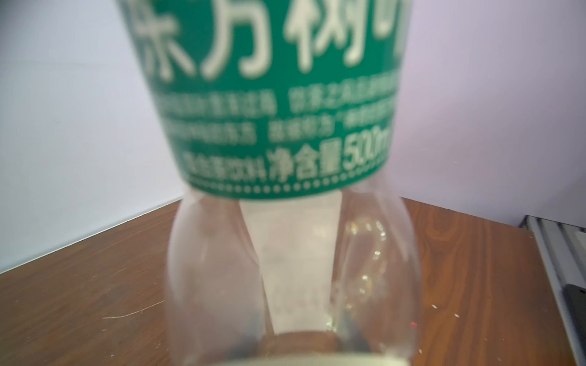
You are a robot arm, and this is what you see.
the spot at column 504, row 321 distance from lens (mm) = 251
distance the spot at column 66, row 354 to the spot at column 467, row 260 (mm) = 550
lens-to-spot at column 63, row 223 distance (mm) = 412
farther of the spot at column 66, row 354 and the spot at column 79, row 78 = spot at column 79, row 78
estimated depth of the spot at column 467, row 260 (mm) = 335
measured depth of the spot at column 478, row 99 (mm) = 403
camera depth of the spot at column 461, row 36 (mm) = 387
